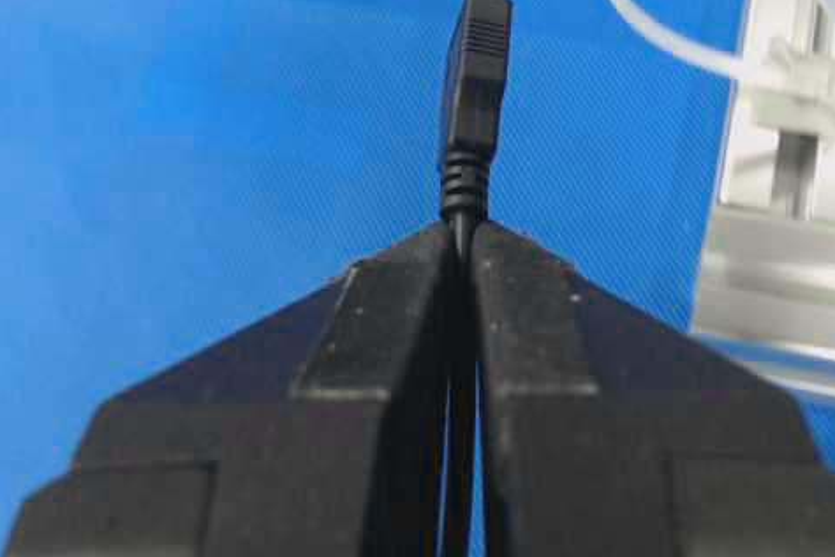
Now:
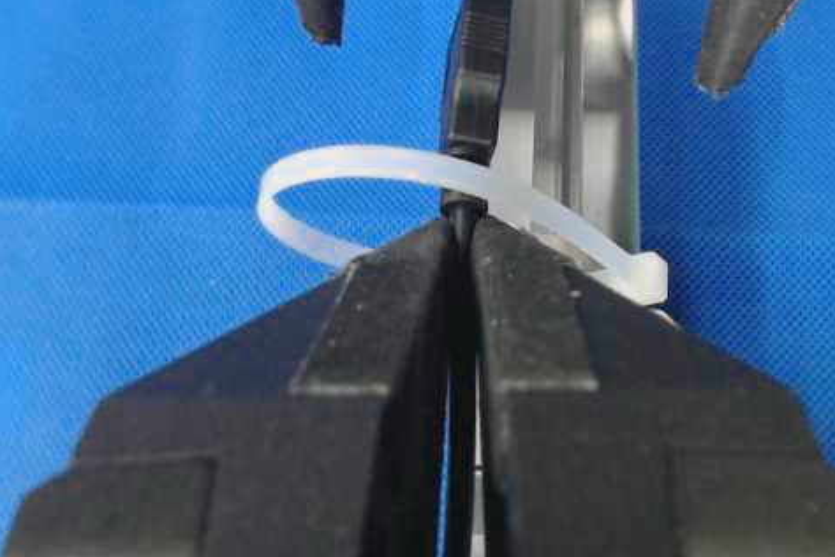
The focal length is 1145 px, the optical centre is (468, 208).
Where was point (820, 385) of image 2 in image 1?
out of view
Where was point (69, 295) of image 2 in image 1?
[408, 80]
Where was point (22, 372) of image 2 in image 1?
[366, 131]
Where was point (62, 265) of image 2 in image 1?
[404, 58]
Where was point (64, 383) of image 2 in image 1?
[399, 143]
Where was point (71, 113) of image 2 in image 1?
out of view
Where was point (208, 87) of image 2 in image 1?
out of view
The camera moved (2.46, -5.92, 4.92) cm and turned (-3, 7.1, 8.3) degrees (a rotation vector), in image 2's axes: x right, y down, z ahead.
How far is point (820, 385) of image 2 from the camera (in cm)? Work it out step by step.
In image 1: out of view, so can't triangulate
Depth by eye ≈ 21.6 cm
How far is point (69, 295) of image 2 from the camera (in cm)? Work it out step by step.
In image 1: (408, 80)
Lens distortion: small
Without the rotation = (408, 80) rotated by (3, -7.1, -8.3) degrees = (241, 37)
Disparity in y = 37 − 295 = -258 px
Pixels from centre = 37 − 208 = -171 px
Depth = (focal length × move down − pixels from centre × move ahead) / disparity = (1145 × (-5.92) − (-171) × 4.92) / (-258) = (-6778.4 − (-841.32)) / (-258) = -5937.08 / (-258) = 23.0 cm
